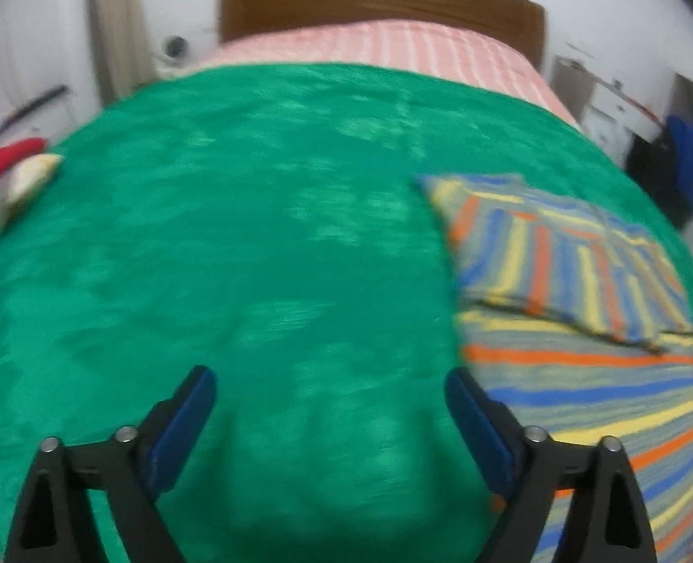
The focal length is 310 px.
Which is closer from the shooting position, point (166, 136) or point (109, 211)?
point (109, 211)

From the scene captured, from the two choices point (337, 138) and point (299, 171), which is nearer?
point (299, 171)

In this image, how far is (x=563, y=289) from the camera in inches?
7.74

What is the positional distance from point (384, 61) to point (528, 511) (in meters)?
1.314

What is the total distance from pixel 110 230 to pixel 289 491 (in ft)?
0.812

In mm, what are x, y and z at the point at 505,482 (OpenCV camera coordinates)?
(44, 53, 62)

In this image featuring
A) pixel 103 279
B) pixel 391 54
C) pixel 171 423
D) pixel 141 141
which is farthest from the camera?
pixel 391 54

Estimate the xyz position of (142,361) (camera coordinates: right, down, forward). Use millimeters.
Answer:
(-112, 44, 140)

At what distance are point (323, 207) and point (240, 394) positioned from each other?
0.156m

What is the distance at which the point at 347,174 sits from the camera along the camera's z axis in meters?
0.281

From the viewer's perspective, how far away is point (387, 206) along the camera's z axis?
248 mm

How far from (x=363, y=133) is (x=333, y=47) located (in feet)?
3.729

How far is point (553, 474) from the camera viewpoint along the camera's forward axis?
2.10 inches

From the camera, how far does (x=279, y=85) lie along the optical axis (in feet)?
1.761

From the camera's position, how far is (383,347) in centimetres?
16.1

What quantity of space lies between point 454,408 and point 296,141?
0.318 m

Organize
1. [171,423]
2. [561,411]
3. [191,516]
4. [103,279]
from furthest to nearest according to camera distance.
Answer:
[103,279]
[561,411]
[191,516]
[171,423]

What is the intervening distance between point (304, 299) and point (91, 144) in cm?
51.3

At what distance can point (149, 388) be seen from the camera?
0.430 ft

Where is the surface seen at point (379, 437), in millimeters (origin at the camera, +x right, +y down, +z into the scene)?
(16, 72, 130)

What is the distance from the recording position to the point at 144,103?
50.5 cm

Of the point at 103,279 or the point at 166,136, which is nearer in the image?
the point at 103,279

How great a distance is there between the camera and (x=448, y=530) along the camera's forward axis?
0.101 m
